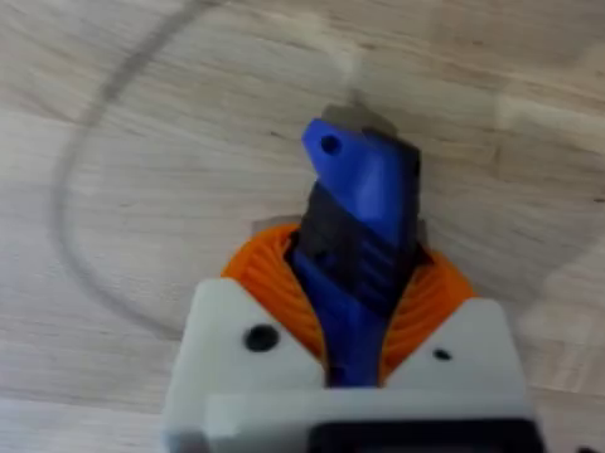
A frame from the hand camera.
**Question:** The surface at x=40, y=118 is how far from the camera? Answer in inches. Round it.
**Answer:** Depth: 7in.

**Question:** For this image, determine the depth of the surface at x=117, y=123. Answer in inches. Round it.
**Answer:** 7in, roughly.

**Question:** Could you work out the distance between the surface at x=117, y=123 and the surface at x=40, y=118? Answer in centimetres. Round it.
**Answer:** Just about 3cm.

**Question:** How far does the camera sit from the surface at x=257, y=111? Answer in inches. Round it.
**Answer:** Estimated at 7in.

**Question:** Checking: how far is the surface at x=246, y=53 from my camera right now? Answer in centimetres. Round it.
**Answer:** That's 18cm.

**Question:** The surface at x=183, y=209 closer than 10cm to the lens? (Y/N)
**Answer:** N

